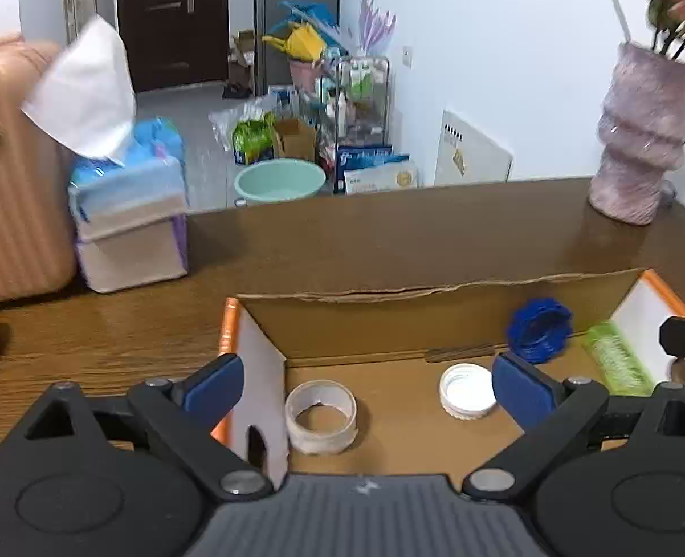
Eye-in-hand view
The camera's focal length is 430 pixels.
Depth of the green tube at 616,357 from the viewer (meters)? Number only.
0.275
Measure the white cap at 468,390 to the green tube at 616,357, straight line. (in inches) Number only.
4.9
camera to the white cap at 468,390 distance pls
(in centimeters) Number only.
27.3
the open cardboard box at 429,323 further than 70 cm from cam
no
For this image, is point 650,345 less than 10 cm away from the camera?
no
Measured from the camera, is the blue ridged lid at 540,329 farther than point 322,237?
no
